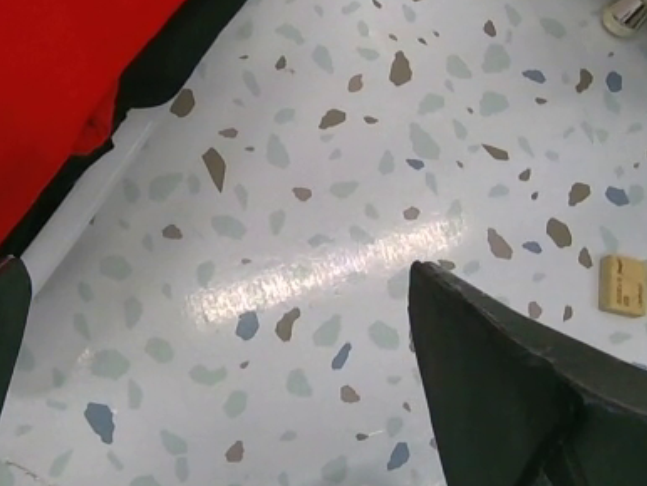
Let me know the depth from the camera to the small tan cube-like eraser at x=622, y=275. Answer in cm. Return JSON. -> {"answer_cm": 37.5}
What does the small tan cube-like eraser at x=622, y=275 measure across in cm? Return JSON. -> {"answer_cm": 2.5}
